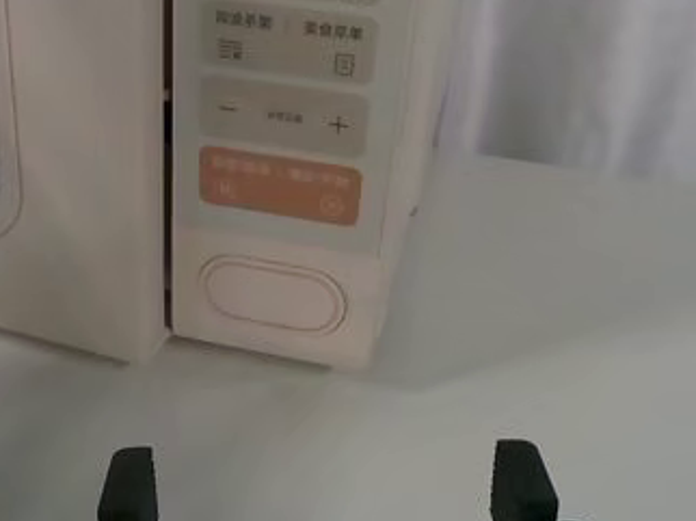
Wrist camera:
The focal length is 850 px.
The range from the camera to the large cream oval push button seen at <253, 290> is 32.7 cm.
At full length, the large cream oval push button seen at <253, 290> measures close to 5.5 cm.
